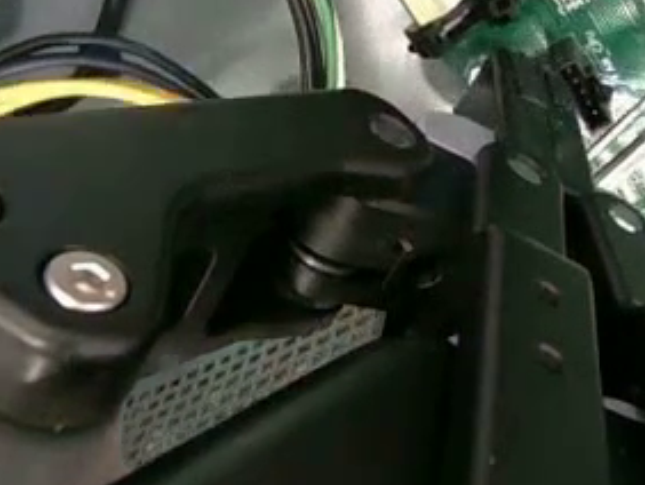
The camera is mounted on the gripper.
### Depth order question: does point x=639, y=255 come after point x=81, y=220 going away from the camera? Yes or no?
Yes

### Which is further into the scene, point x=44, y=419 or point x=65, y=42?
point x=65, y=42

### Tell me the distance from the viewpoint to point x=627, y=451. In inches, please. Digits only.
3.4

